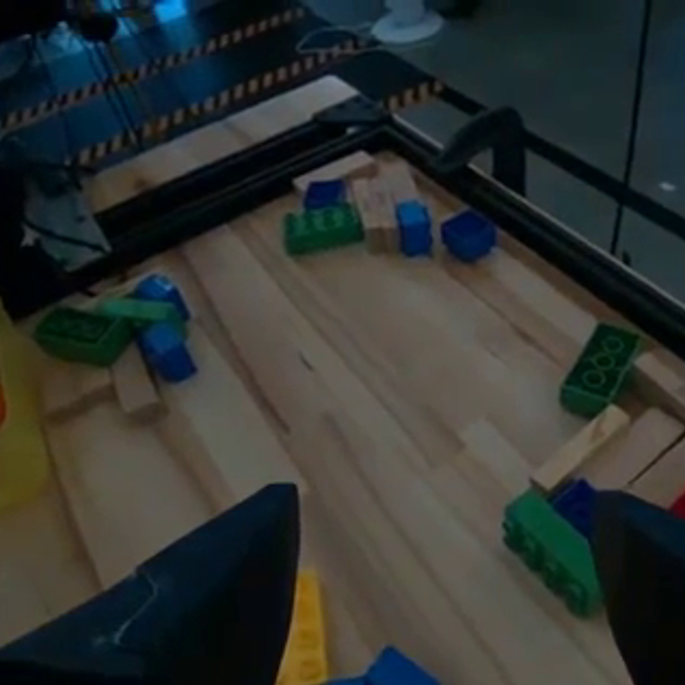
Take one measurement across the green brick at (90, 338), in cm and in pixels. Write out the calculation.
Physical size ≈ 7.0 cm
Edges: (38, 327), (127, 346)
Size in the image = √((127 - 38)² + (346 - 327)²) = 91 px
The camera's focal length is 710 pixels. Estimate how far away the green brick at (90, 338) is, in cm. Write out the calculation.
Depth = focal length × physical size / size in the image = 710 × 7.0 / 91 = 54.6 cm
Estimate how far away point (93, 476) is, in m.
0.47
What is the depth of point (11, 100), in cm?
278.8
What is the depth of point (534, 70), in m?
2.56
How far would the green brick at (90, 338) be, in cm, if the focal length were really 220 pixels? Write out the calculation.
Depth = focal length × physical size / size in the image = 220 × 7.0 / 91 = 16.9 cm
